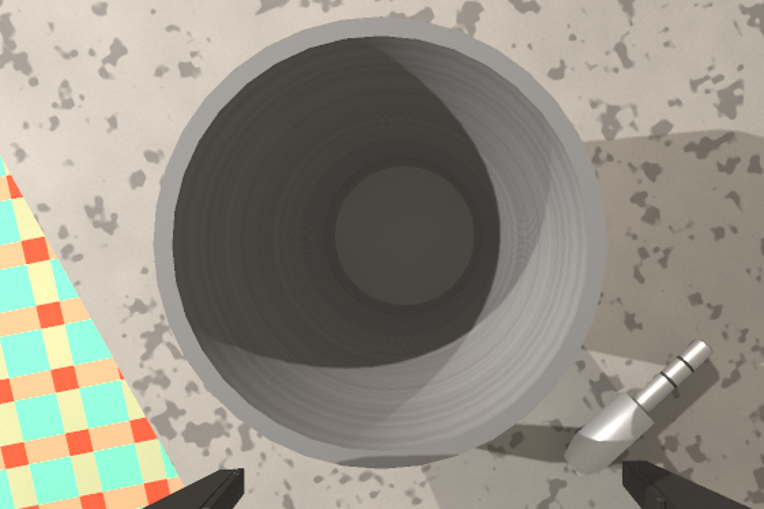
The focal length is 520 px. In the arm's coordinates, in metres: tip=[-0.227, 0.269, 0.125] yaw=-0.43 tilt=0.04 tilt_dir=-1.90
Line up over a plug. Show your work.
Plug: at (629, 415)
Spot straight below the gripper: (432, 408)
Gap right in the image ≈ 0.062 m
Gap up in the image ≈ 0.001 m
Image right, in the arm's axes = (cos(yaw), sin(yaw)) = (cos(-0.43), sin(-0.43)) = (0.909, -0.417)
Image up, in the arm's axes = (-sin(yaw), cos(yaw)) = (0.417, 0.909)
Move = gap right × image right + gap up × image up = 0.062 × (0.909, -0.417) + 0.001 × (0.417, 0.909) = (0.057, -0.025) m
New position = tip + move = (-0.227, 0.269) + (0.057, -0.025) = (-0.170, 0.244) m
Distance to move = √(0.057² + (-0.025)²) = 0.062 m
Lined up before the move (within 0.02 m)? 0.062 ≥ 0.02, so no
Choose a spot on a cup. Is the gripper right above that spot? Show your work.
Cup: at (380, 242)
Spot straight below the gripper: (432, 408)
Gap right in the image ≈ -0.016 m
Gap up in the image ≈ 0.056 m
Image right, in the arm's axes = (cos(yaw), sin(yaw)) = (cos(-0.43), sin(-0.43)) = (0.909, -0.417)
Image up, in the arm's axes = (-sin(yaw), cos(yaw)) = (0.417, 0.909)
Move = gap right × image right + gap up × image up = -0.016 × (0.909, -0.417) + 0.056 × (0.417, 0.909) = (0.009, 0.058) m
New position = tip + move = (-0.227, 0.269) + (0.009, 0.058) = (-0.218, 0.327) m
Distance to move = √(0.009² + 0.058²) = 0.059 m
Lined up (within 0.02 m)? 0.059 ≥ 0.02, so no
